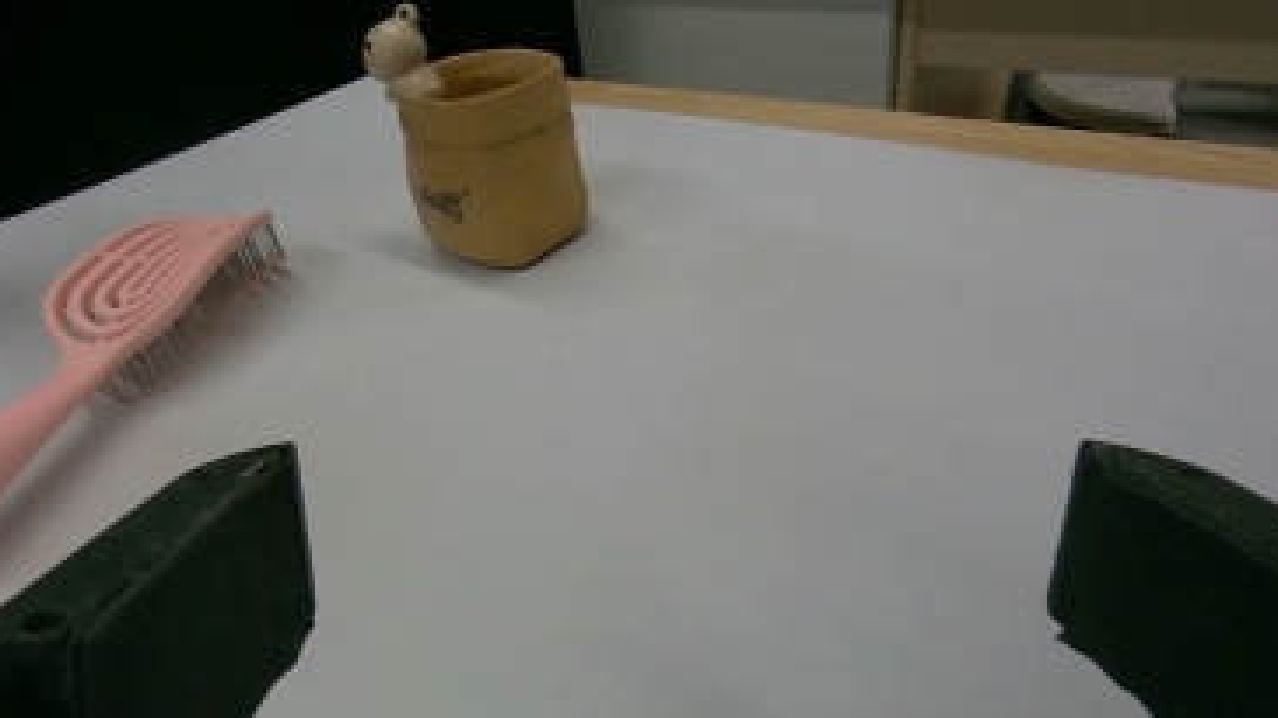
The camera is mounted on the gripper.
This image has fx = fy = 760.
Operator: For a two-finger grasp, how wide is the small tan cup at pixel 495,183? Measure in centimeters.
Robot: Just about 7.4 cm.
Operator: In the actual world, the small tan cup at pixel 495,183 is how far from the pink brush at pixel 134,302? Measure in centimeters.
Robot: Best guess: 15.8 cm.
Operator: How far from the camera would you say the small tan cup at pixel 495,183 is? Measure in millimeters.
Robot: It's roughly 321 mm from the lens.
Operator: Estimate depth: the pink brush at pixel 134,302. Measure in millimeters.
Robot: It's 314 mm away.
